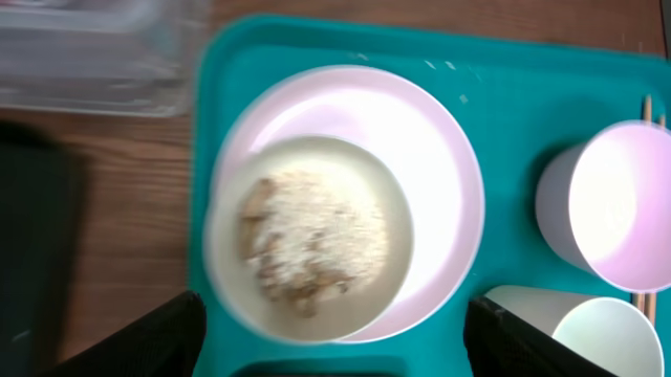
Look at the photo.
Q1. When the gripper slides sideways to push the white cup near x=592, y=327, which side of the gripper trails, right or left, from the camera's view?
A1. Left

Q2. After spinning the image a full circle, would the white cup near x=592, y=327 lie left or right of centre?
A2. Right

